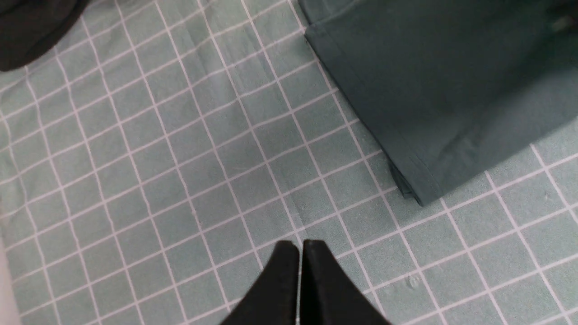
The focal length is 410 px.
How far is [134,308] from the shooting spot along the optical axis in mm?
441

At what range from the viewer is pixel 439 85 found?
406 millimetres

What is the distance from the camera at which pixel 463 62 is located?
0.405m

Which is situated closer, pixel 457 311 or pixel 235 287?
pixel 457 311

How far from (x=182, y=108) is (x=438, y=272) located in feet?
1.053

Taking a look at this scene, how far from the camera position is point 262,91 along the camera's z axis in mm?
448

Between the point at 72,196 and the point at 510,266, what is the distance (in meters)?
0.469

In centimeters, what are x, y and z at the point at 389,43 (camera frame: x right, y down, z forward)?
(10.2, -12.9, 42.1)

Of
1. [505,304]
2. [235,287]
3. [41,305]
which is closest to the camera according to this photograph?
[505,304]

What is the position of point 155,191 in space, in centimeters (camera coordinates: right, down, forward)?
(-15.2, 2.7, 45.8)

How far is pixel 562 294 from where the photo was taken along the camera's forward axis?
1.174 feet

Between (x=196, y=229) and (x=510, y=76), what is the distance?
0.351 meters

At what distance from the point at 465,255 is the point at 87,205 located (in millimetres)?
409

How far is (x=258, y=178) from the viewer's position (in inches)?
17.08

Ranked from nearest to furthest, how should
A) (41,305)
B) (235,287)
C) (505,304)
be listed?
(505,304)
(235,287)
(41,305)

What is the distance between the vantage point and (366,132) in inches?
16.42

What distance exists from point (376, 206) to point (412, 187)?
0.042 m

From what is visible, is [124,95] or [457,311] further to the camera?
[124,95]

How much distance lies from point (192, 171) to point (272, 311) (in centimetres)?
38.9

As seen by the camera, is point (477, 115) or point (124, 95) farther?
point (124, 95)

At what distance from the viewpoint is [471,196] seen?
15.22 inches

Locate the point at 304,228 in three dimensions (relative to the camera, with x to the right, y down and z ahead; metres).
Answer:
(0.014, 0.062, 0.416)

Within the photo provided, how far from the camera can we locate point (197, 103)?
1.515 feet
